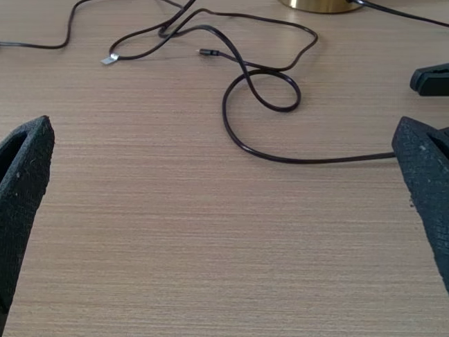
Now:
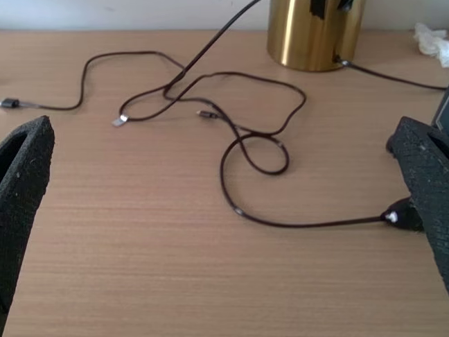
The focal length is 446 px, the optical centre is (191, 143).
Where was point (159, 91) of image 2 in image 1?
[154, 31]
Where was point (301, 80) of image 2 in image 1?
[311, 21]
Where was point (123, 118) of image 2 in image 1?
[114, 57]
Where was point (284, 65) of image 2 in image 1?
[292, 7]
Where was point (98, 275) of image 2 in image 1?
[79, 214]
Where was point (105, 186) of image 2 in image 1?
[91, 123]
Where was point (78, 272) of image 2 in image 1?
[55, 210]
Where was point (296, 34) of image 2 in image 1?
out of view
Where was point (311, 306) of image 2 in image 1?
[331, 247]
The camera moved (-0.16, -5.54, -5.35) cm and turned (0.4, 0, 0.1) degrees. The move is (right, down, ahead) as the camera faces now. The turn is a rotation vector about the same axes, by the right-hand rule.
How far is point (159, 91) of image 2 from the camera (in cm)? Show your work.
Match in image 1: (154, 31)
Lens distortion: small
Corrected for the turn = (154, 31) rotated by (-0.4, 0, -0.1) degrees = (154, 34)
Parallax in y = 34 - 91 = -57 px
Pixels from centre = 34 - 143 = -109 px
Depth = (focal length × move down - pixels from centre × move ahead) / parallax = (446 × (-5.54) - (-109) × (-5.35)) / (-57) = (-2470.84 - 583.15) / (-57) = -3053.99 / (-57) = 53.6 cm
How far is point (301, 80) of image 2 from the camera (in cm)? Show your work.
Match in image 1: (311, 21)
Lens distortion: small
Corrected for the turn = (311, 21) rotated by (-0.4, 0, -0.1) degrees = (311, 24)
Parallax in y = 24 - 80 = -56 px
Pixels from centre = 24 - 143 = -119 px
Depth = (focal length × move down - pixels from centre × move ahead) / parallax = (446 × (-5.54) - (-119) × (-5.35)) / (-56) = (-2470.84 - 636.65) / (-56) = -3107.49 / (-56) = 55.5 cm
